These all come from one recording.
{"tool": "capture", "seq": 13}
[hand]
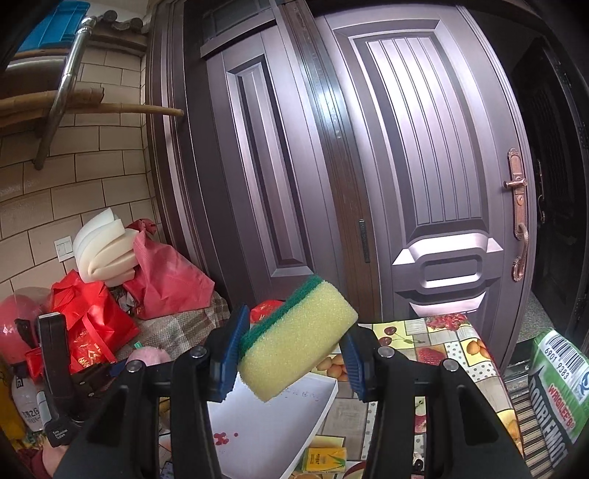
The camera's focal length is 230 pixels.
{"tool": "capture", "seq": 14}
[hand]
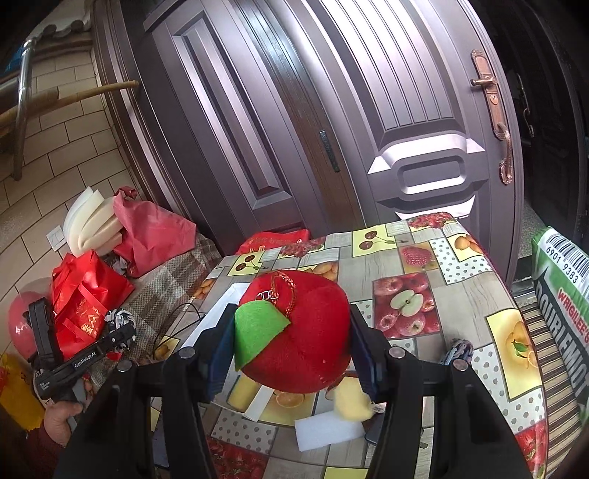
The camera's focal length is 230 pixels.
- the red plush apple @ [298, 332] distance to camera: 9.5 cm.
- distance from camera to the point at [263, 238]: 107.4 cm.
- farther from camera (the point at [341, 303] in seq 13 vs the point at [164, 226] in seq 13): The point at [164, 226] in seq 13.
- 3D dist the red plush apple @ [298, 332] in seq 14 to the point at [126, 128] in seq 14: 117.6 cm.
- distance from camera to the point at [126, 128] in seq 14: 73.3 cm.
